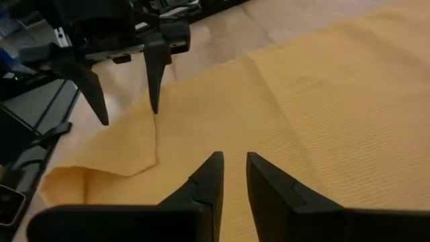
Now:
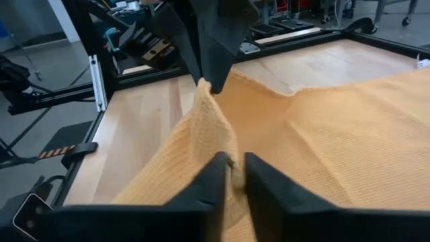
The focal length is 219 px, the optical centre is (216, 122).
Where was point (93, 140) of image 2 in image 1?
[68, 120]
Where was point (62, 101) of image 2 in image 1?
[46, 82]
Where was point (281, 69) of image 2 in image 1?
[264, 13]
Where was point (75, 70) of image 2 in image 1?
hidden
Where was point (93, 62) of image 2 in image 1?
[60, 36]
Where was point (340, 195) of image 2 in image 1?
[303, 158]
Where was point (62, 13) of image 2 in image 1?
out of view
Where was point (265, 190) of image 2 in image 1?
on the gripper
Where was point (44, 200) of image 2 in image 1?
[13, 187]
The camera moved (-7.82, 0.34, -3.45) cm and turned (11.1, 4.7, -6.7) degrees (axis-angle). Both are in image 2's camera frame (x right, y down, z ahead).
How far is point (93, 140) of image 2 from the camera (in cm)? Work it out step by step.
In image 1: (68, 120)
Lens distortion: small
With the camera's turn undone = (68, 120) rotated by (-11.1, -4.7, 6.7) degrees = (37, 144)
Parallax in x = 37 - 93 = -56 px
Pixels from centre = 37 - 216 = -179 px
Depth = (focal length * move right - pixels from centre * move ahead) / parallax = (219 * (-7.82) - (-179) * (-3.45)) / (-56) = (-1712.58 - 617.55) / (-56) = -2330.13 / (-56) = 41.6 cm
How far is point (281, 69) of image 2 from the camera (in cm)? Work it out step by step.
In image 1: (264, 13)
Lens distortion: small
With the camera's turn undone = (264, 13) rotated by (-11.1, -4.7, 6.7) degrees = (252, 68)
Parallax in x = 252 - 281 = -29 px
Pixels from centre = 252 - 216 = 36 px
Depth = (focal length * move right - pixels from centre * move ahead) / parallax = (219 * (-7.82) - 36 * (-3.45)) / (-29) = (-1712.58 - (-124.2)) / (-29) = -1588.38 / (-29) = 54.8 cm
